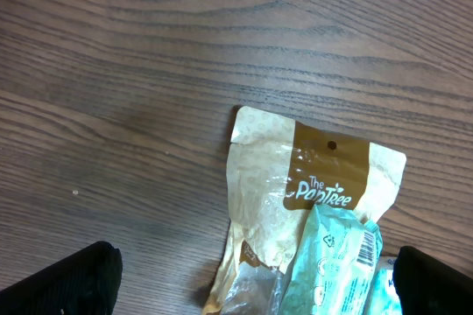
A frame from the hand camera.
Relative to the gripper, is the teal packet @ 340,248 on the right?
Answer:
yes
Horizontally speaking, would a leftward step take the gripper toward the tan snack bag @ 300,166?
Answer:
no
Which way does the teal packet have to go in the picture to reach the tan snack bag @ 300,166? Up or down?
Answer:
up
